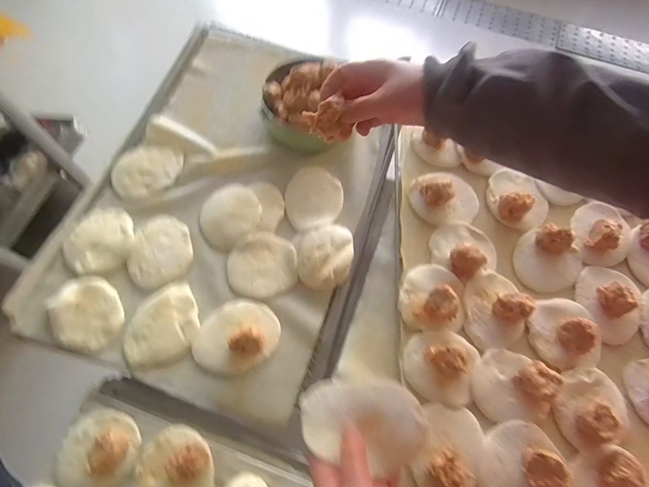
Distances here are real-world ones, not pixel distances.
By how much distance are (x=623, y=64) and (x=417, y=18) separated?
0.984 metres

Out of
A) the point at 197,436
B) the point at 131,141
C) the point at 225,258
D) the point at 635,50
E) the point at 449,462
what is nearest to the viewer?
the point at 449,462

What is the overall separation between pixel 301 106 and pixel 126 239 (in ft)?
1.020

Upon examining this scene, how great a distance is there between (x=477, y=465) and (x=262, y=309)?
1.030 ft

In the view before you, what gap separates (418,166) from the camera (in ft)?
1.965

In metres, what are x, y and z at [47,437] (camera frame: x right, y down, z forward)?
(-0.927, 0.650, 1.257)

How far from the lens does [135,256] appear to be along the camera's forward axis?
52.6cm

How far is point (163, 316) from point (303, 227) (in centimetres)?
22.2

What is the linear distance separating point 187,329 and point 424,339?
30.1 cm

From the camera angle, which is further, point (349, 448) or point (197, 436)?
point (197, 436)

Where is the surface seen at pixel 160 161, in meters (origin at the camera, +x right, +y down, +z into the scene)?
(-0.249, -0.124, 0.585)

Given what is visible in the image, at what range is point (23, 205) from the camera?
1.299m

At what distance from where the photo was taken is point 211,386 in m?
0.466

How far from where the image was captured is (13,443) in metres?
1.222

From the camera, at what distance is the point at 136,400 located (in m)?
0.472

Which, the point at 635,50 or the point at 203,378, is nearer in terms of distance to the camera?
the point at 203,378

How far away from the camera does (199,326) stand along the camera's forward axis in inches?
19.19

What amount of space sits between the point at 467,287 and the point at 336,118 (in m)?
0.282

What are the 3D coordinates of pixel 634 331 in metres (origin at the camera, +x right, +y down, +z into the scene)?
(0.401, 0.115, 0.488)

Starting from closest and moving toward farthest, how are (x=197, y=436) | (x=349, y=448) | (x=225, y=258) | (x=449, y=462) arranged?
1. (x=349, y=448)
2. (x=449, y=462)
3. (x=197, y=436)
4. (x=225, y=258)

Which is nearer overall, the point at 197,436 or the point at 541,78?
the point at 541,78

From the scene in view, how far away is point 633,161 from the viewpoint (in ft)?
1.026

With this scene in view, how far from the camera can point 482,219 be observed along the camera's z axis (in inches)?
21.76
